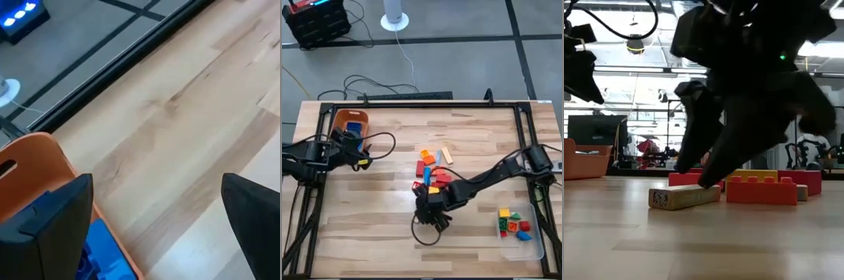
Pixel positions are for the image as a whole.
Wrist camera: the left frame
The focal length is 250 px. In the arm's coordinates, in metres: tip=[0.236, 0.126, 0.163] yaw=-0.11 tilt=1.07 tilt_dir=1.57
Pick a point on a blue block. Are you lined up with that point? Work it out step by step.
Blue block: pixel (104, 249)
Where the gripper would land if it went straight down: (181, 273)
Offset right in the picture ≈ -0.057 m
Offset up in the picture ≈ 0.010 m
Picture right, in the arm's axes = (cos(yaw), sin(yaw)) = (cos(-0.11), sin(-0.11)) = (0.994, -0.110)
Picture up, in the arm's axes = (-sin(yaw), cos(yaw)) = (0.110, 0.994)
Move = offset right · picture right + offset up · picture up = -0.057 · (0.994, -0.110) + 0.010 · (0.110, 0.994) = (-0.056, 0.016) m
Goal = tip + move = (0.236, 0.126) + (-0.056, 0.016) = (0.180, 0.142) m
Distance to move = √((-0.056)² + 0.016²) = 0.058 m
Lined up (within 0.02 m)? 0.058 ≥ 0.02, so no
